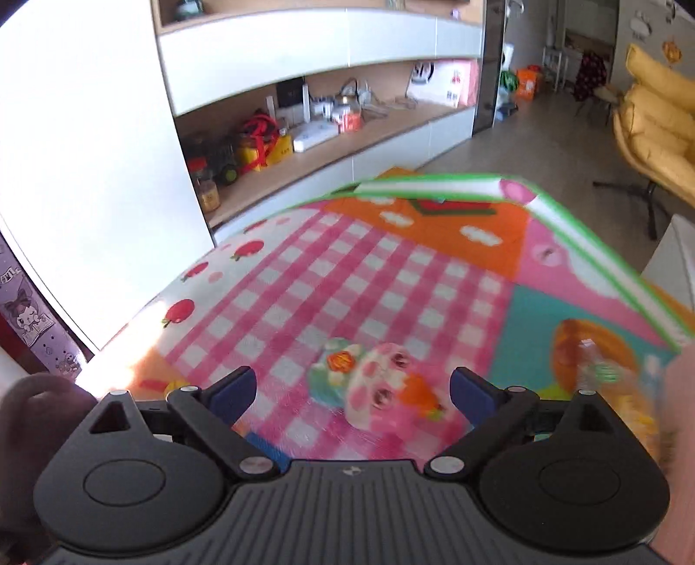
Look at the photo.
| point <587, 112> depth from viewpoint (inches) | 102.8 |
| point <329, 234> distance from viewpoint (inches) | 10.8 |
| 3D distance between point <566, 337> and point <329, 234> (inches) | 8.3 |
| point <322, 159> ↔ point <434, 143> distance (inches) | 29.1 |
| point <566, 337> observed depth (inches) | 7.9 |
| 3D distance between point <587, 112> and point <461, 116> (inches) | 106.8 |
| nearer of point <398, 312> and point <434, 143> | point <398, 312> |
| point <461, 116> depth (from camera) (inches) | 60.0 |
